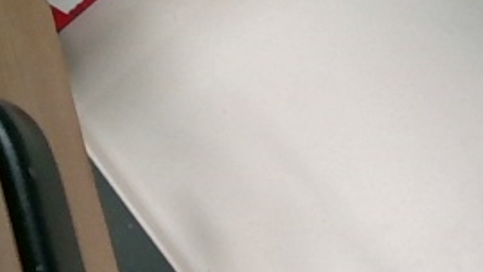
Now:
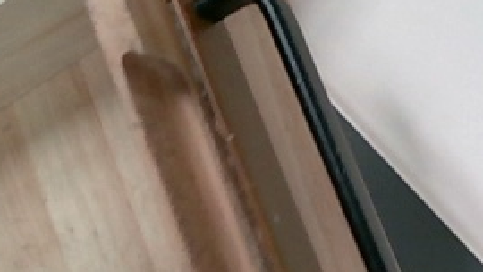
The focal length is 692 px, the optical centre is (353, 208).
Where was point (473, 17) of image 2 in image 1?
[304, 110]
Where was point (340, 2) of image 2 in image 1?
[141, 61]
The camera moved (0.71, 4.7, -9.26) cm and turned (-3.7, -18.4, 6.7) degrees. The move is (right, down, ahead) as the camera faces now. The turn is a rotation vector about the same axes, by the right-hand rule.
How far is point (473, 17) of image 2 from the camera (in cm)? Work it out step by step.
In image 1: (304, 110)
Lens distortion: small
Without the rotation = (304, 110) rotated by (3.7, 18.4, -6.7) degrees = (516, 54)
Shift in x = 516 − 473 = 43 px
Pixels from centre = 516 − 353 = 163 px
Depth = (focal length × move right − pixels from centre × move ahead) ÷ shift = (692 × 0.71 − 163 × (-9.26)) ÷ 43 = (491.32 − (-1509.38)) ÷ 43 = 2000.7 ÷ 43 = 46.5 cm
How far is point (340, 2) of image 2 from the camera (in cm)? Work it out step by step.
In image 1: (141, 61)
Lens distortion: small
Without the rotation = (141, 61) rotated by (3.7, 18.4, -6.7) degrees = (350, 34)
Shift in y = 34 − 2 = 32 px
Pixels from centre = 34 − 208 = -174 px
Depth = (focal length × move down − pixels from centre × move ahead) ÷ shift = (692 × 4.7 − (-174) × (-9.26)) ÷ 32 = (3252.4 − 1611.24) ÷ 32 = 1641.16 ÷ 32 = 51.3 cm
